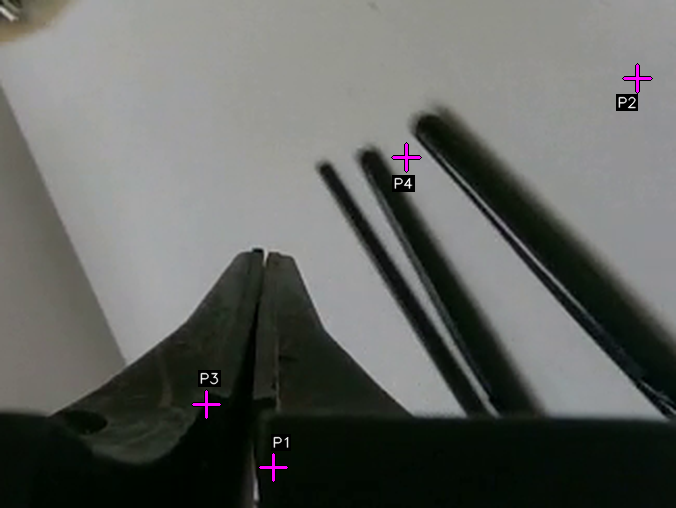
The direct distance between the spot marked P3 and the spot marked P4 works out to 23 centimeters.
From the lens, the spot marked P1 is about 3 centimeters away.
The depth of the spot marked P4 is 31 centimeters.
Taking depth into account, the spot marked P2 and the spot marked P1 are 21 centimeters apart.
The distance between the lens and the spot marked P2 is 22 centimeters.
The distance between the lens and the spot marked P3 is 8 centimeters.
